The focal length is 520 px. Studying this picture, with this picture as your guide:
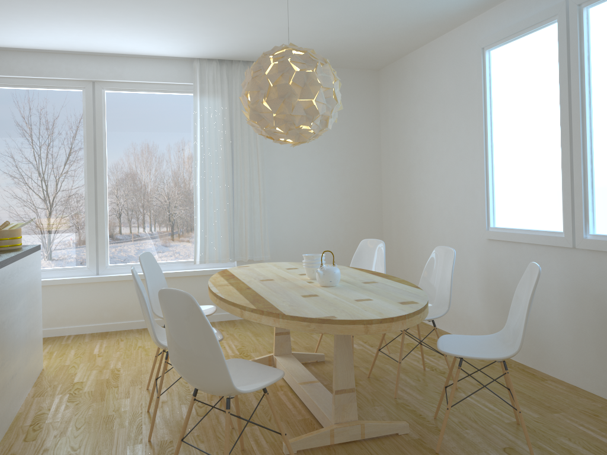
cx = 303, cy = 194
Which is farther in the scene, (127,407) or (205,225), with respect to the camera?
(205,225)

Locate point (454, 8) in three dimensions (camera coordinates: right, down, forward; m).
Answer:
(1.18, -1.45, 4.08)

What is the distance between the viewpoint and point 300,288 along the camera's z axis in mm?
3080

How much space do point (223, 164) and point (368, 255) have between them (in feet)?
6.14

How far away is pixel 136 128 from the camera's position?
5313 millimetres

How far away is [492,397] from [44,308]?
13.1 ft

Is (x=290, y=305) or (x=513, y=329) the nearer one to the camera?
(x=290, y=305)

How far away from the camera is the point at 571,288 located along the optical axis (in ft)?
11.2

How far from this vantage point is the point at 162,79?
5.31 meters

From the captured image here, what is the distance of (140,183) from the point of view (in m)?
5.32

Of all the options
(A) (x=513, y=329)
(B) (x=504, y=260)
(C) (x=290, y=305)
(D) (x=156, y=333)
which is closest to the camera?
(C) (x=290, y=305)

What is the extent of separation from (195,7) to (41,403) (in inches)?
115

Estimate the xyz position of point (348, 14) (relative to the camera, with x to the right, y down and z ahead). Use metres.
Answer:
(0.35, -1.43, 4.16)

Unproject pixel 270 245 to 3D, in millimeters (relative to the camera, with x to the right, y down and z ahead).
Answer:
(-359, 548, 5618)

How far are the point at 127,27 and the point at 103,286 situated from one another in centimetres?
246

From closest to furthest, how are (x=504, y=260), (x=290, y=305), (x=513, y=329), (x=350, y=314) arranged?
(x=350, y=314)
(x=290, y=305)
(x=513, y=329)
(x=504, y=260)

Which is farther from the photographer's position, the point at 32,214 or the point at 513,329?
the point at 32,214

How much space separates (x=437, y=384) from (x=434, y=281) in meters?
0.68

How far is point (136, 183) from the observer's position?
17.4 feet

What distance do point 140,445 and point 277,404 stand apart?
0.84 meters

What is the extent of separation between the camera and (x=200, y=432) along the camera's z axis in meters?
2.84

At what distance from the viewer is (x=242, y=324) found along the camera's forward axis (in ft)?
17.2

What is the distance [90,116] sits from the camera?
16.9 feet
